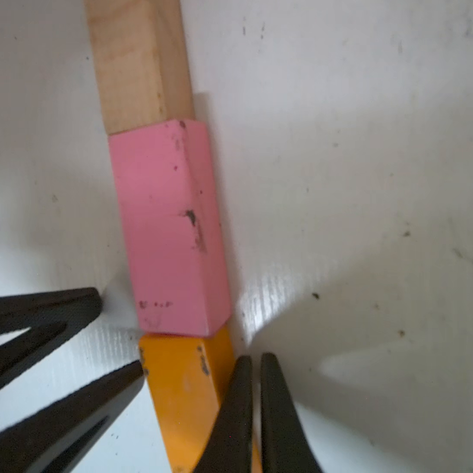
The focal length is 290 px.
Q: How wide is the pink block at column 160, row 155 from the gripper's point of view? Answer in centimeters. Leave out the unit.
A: 3.0
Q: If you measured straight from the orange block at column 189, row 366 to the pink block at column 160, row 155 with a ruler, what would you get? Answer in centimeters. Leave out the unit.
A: 5.9
